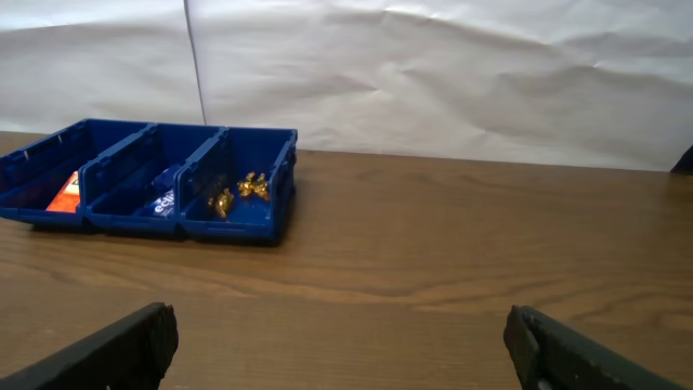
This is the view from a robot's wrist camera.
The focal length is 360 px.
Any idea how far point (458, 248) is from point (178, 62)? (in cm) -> Straight line: 50 centimeters.
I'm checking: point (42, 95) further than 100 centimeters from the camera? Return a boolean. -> false
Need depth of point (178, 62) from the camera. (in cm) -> Maybe 55 centimeters.
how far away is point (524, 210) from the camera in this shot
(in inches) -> The depth is 19 inches.
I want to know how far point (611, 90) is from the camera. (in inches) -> Approximately 21 inches.
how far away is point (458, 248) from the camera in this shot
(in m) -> Approximately 0.40 meters.
